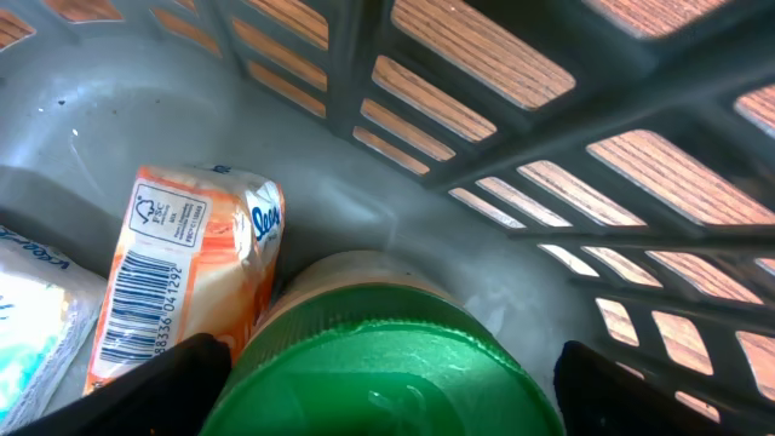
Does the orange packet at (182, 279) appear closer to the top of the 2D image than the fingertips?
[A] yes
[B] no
A
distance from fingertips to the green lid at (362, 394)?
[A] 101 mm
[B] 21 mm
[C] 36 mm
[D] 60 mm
C
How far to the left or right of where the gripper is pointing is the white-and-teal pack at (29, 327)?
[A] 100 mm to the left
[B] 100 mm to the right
A
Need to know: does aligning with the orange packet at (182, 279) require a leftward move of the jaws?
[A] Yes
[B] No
A
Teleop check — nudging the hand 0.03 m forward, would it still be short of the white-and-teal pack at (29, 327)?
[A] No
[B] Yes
A
